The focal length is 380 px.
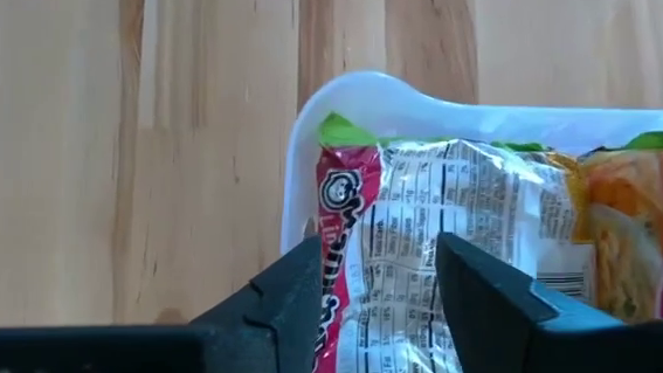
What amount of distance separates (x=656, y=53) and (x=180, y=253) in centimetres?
24.4

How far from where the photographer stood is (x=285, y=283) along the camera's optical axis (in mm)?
73

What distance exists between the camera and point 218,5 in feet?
0.668

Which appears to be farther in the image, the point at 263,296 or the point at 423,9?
the point at 423,9

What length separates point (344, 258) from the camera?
12.5 cm

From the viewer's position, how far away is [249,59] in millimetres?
198

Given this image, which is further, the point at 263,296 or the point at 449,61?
the point at 449,61

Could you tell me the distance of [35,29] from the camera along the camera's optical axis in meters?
0.222

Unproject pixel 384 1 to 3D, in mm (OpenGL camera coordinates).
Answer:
(26, 92, -188)

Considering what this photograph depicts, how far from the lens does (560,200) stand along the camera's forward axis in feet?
0.413

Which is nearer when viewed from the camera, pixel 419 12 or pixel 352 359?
pixel 352 359

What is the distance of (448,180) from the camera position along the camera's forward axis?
0.126 m

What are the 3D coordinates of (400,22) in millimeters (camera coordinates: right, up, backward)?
(34, 81, -185)

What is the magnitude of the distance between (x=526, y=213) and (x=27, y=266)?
24.7cm

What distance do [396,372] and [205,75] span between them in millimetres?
167

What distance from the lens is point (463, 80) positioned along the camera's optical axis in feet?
0.582
